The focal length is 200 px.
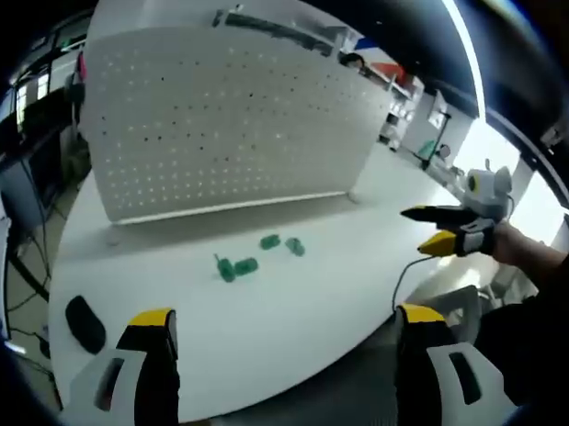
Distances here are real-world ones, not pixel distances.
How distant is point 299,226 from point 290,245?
0.245ft

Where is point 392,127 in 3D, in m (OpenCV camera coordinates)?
(2.499, -2.004, 3.711)

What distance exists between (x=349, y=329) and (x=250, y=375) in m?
0.18

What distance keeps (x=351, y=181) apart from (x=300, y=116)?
0.33m

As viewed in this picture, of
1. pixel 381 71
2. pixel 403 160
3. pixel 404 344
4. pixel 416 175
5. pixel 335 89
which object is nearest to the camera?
pixel 404 344

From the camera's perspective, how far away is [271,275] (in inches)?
13.25

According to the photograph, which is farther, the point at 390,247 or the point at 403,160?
the point at 403,160

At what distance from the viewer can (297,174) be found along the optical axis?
0.48 m

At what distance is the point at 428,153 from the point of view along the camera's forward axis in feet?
5.54

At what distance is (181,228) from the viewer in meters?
0.36

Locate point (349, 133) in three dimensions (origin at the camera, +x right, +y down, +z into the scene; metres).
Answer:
(0.174, -0.213, 0.472)

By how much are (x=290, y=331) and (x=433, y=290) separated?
1.368 ft

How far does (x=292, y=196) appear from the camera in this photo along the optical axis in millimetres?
531

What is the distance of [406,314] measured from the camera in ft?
0.27

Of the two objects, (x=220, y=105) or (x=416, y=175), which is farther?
(x=416, y=175)

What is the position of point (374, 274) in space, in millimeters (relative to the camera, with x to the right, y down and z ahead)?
(205, 137, 396)

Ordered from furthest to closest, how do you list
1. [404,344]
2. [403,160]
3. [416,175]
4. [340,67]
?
[403,160], [416,175], [340,67], [404,344]

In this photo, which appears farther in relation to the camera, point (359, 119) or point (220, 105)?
point (359, 119)

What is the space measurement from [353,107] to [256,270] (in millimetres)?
434

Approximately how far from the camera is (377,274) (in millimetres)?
395

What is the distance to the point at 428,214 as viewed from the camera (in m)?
0.24

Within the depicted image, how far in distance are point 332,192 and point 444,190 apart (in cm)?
149.5

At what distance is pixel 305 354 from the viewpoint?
236mm
